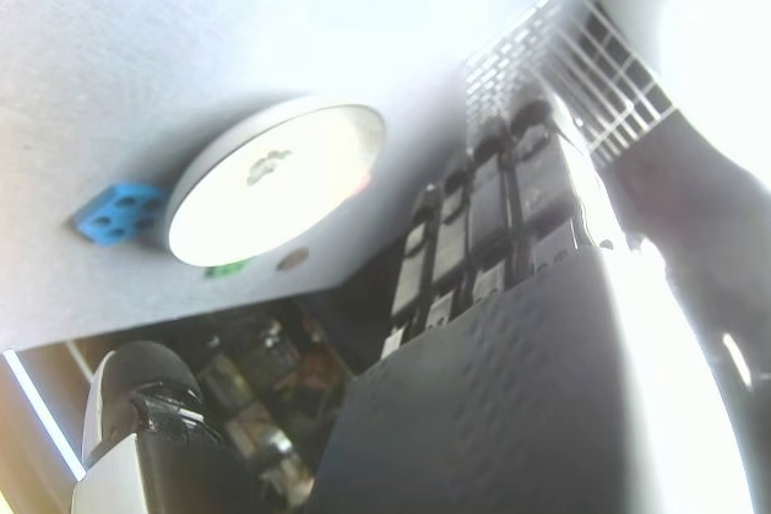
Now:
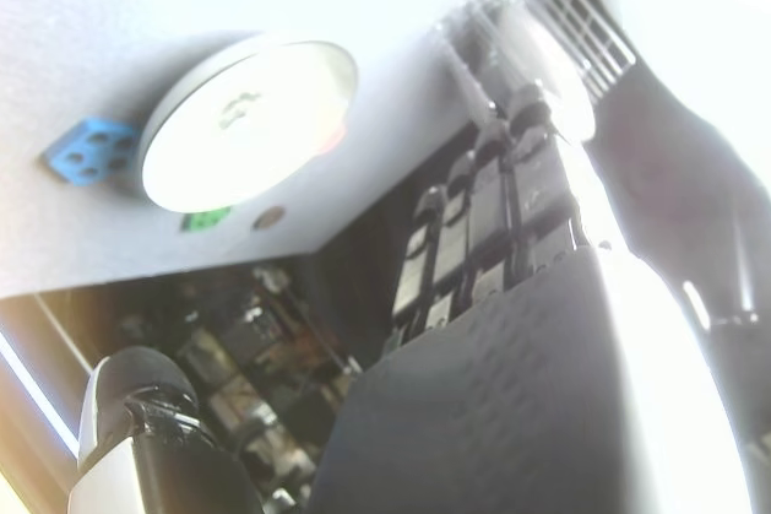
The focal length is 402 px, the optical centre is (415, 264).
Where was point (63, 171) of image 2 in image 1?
[90, 233]
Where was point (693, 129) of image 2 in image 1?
[729, 174]
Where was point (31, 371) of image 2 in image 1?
[52, 409]
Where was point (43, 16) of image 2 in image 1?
[74, 95]
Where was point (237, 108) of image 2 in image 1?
[265, 165]
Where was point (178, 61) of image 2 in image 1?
[208, 126]
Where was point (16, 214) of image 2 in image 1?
[43, 272]
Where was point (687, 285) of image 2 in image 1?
[726, 337]
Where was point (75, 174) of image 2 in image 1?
[102, 235]
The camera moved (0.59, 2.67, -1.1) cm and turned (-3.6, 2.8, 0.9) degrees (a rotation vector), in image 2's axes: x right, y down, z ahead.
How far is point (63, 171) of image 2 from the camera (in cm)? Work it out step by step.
Same point in image 1: (90, 233)
Lens distortion: small
Corrected for the turn = (90, 233) rotated by (3.6, -2.8, -0.9) degrees = (53, 211)
Parallax in y = 211 - 171 = 40 px
Pixels from centre = 211 - 264 = -53 px
Depth = (focal length · move down - pixels from centre · move ahead) / parallax = (402 · 2.67 - (-53) · (-1.1)) / 40 = (1073.34 - 58.3) / 40 = 1015.04 / 40 = 25.4 cm
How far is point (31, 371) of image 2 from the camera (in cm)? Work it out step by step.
Same point in image 1: (52, 409)
Lens distortion: too large to triangulate
Estimated depth ≈ 53.0 cm
